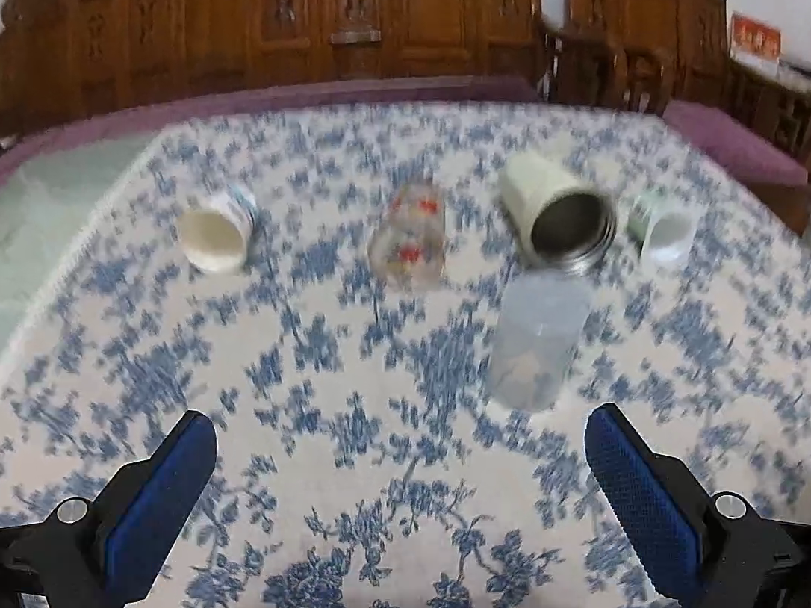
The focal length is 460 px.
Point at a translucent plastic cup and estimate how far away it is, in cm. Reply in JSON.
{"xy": [536, 343], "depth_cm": 26.4}
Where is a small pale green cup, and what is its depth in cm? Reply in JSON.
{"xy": [662, 227], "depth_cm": 41.9}
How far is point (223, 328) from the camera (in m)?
0.365
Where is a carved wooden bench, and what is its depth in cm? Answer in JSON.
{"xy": [404, 7], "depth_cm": 125.3}
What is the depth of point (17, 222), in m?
0.531
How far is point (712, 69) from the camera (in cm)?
132.1
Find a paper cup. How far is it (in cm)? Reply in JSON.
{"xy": [217, 232], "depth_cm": 40.6}
